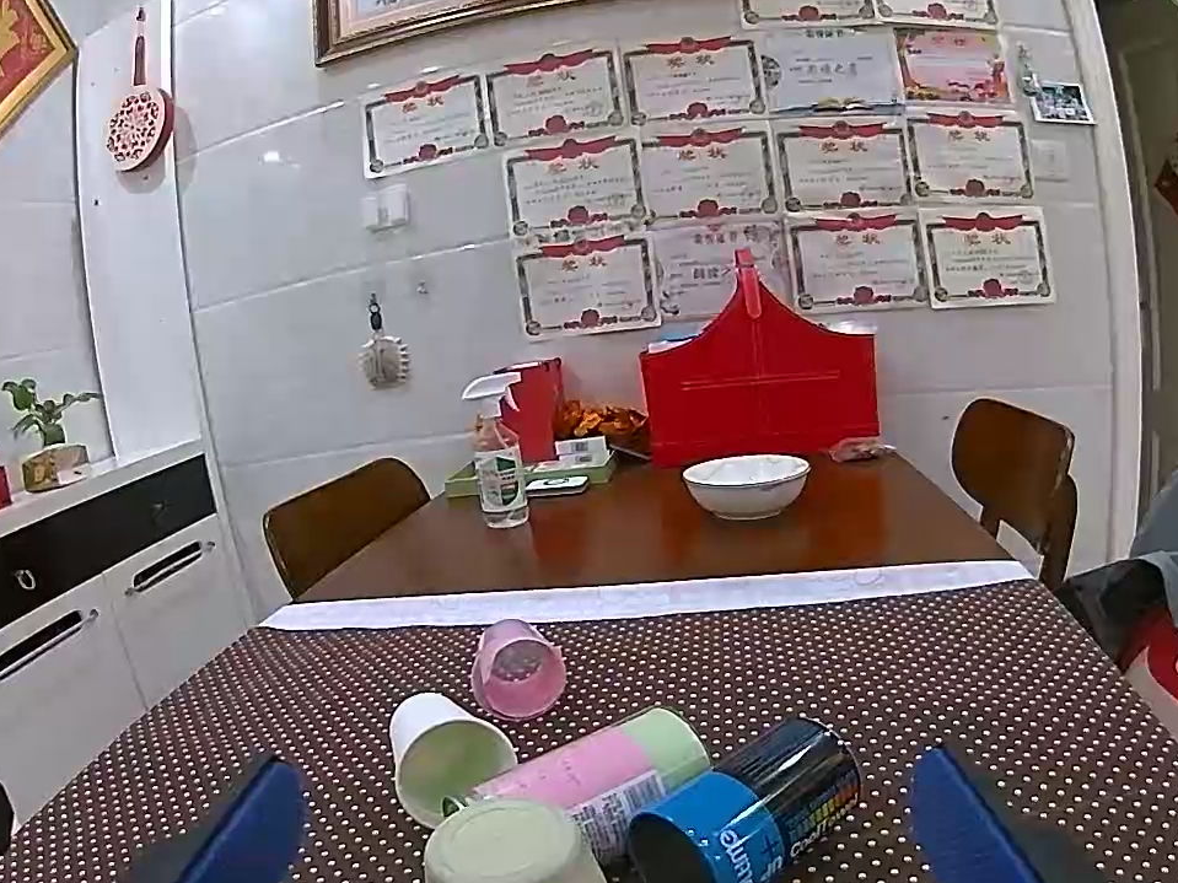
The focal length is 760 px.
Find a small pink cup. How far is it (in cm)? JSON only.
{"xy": [520, 671], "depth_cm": 55.2}
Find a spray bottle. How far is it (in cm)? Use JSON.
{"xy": [498, 472], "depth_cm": 106.5}
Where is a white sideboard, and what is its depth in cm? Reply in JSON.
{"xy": [62, 582], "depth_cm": 118.4}
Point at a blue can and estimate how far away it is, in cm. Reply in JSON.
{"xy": [749, 816], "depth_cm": 32.9}
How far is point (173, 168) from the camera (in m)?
1.481
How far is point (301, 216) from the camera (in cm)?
150.0
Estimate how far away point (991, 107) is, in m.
1.226
